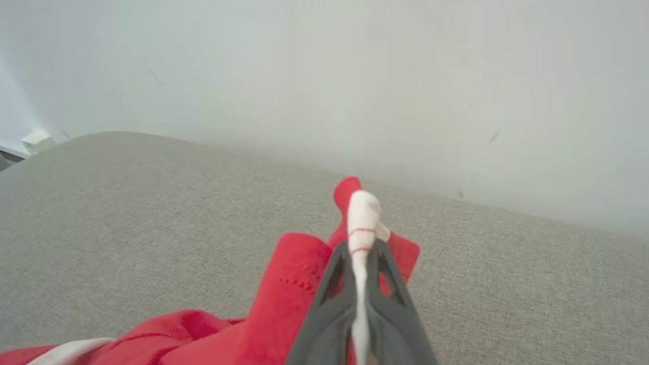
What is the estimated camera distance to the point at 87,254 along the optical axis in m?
0.330

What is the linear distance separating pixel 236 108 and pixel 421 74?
1.040ft

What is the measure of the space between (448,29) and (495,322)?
0.324m

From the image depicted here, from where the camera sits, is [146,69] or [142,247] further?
[146,69]

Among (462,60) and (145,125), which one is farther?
(145,125)

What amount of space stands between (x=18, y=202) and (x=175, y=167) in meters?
0.191

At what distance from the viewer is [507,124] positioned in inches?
15.89

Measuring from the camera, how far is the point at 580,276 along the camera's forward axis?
203mm

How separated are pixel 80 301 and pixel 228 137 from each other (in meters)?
0.431

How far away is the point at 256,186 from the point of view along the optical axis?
384mm

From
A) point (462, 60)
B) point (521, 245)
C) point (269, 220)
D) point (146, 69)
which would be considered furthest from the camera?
point (146, 69)

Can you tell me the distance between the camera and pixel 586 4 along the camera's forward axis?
0.321 m

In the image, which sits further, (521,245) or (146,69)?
(146,69)

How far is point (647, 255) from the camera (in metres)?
0.207

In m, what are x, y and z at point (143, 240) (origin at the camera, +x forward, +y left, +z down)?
(0.329, 0.156, 0.051)

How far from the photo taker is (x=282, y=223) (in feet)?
1.030

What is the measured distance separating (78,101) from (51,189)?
46.6cm

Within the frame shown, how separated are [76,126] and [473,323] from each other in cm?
101.9

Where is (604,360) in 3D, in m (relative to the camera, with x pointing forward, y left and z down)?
(0.152, -0.141, 0.088)

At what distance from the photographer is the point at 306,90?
53.7 cm

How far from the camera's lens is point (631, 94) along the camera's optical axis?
0.325 m

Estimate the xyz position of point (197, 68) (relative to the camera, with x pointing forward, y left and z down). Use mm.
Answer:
(633, 197, -175)

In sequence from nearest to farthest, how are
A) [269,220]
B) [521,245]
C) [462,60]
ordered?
[521,245] → [269,220] → [462,60]
